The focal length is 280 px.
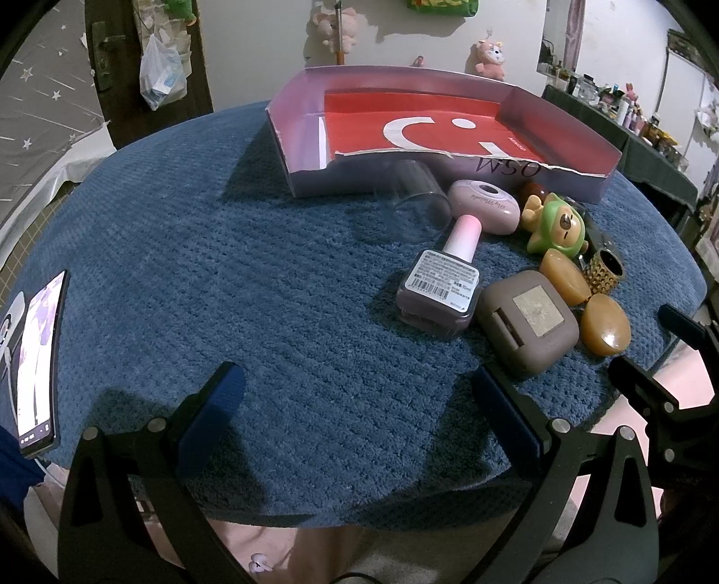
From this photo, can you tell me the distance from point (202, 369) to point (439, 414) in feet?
0.349

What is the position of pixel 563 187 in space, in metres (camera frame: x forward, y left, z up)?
(0.183, -0.182, 0.088)

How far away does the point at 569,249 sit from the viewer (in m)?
0.135

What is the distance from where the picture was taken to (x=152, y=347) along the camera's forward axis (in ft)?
0.379

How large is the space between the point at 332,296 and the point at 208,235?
101mm

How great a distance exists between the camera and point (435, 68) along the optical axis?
3.348 ft

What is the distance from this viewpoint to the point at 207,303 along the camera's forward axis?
0.133m

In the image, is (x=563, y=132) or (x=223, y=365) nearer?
(x=223, y=365)

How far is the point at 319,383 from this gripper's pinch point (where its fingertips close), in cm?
2.6

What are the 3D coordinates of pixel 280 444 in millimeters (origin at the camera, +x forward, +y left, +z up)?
(93, 30, -62)

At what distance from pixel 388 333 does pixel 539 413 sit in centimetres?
7.4

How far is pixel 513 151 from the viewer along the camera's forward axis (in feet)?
0.846

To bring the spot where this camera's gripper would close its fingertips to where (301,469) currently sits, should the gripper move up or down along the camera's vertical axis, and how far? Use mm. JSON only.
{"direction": "down", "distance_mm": 35}

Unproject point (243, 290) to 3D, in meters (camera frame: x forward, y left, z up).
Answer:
(0.138, 0.060, -0.002)

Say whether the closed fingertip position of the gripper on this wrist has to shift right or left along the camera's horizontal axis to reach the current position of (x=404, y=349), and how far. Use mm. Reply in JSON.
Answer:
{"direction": "right", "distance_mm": 21}

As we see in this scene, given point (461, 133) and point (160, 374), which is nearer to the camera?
point (160, 374)

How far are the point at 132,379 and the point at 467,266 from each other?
0.179 m

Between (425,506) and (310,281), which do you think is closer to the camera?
(425,506)

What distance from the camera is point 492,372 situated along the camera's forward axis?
0.095m

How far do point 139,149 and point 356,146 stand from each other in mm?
398

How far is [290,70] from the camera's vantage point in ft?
3.360

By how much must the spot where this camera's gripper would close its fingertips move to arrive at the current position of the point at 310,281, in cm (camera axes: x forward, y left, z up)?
(1.2, 2.4, 3.7)

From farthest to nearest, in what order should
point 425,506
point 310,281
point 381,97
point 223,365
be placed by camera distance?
point 381,97 → point 310,281 → point 223,365 → point 425,506

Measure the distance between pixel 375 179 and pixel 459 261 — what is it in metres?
0.083

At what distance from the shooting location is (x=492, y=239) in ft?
0.532

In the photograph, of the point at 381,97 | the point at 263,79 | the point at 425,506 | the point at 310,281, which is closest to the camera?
the point at 425,506

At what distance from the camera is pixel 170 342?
4.65 inches
